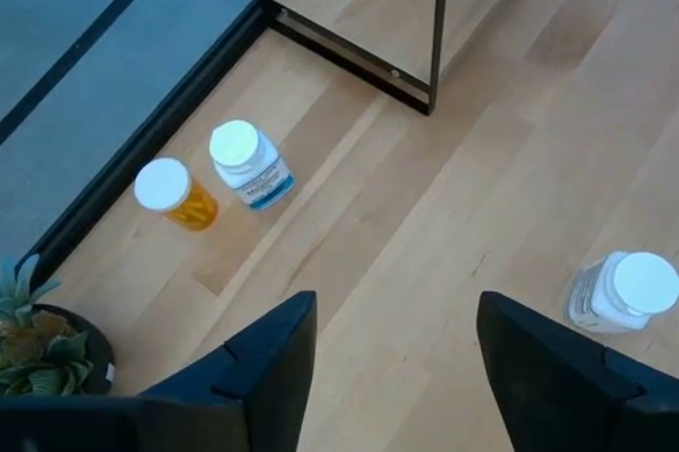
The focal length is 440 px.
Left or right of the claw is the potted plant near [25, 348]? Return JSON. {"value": "left"}
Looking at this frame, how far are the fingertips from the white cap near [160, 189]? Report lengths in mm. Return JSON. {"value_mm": 295}
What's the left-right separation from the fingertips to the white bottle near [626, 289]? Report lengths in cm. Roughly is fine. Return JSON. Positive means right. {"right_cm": 16}
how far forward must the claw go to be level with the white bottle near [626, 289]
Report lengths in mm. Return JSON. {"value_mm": 150}
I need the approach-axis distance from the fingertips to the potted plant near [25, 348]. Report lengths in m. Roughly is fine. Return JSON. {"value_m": 0.15}
